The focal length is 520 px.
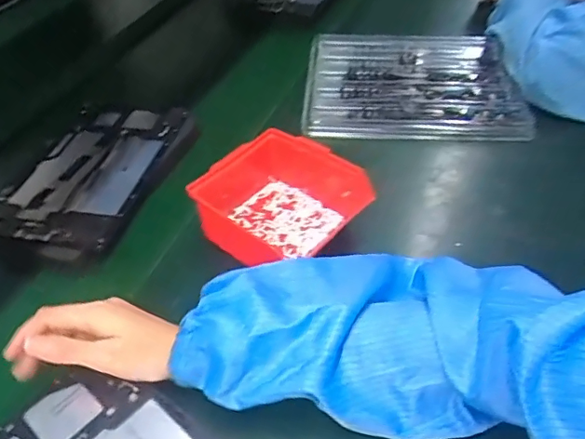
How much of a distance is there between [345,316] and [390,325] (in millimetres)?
39

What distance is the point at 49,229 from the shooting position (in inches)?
20.34

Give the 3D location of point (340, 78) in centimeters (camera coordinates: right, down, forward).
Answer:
(6.3, -18.7, 68.8)

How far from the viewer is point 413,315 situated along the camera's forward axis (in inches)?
15.07

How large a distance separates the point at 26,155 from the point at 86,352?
703mm

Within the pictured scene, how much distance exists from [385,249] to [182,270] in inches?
11.80

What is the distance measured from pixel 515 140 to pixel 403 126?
129mm

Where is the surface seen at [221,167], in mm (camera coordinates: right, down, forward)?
(-69, -50, 504)

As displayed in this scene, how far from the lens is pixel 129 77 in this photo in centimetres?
110.7

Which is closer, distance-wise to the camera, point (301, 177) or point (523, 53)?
point (301, 177)

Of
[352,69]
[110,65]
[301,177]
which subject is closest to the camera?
[301,177]

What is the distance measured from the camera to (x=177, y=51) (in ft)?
3.34

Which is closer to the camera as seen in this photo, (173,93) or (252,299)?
(252,299)

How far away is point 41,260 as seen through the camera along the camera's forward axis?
0.49m

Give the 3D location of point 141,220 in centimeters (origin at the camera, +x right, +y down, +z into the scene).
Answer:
(-15.6, 0.1, 53.7)

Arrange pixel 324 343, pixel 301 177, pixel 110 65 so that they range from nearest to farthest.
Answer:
pixel 324 343
pixel 301 177
pixel 110 65

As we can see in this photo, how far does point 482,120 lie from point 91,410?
51.0 cm

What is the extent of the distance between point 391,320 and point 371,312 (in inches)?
0.62

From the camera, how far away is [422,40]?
73.2 cm

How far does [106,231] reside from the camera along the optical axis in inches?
20.08

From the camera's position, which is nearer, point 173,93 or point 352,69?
point 352,69

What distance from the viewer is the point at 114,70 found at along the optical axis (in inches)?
43.25

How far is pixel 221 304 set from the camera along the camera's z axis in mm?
384
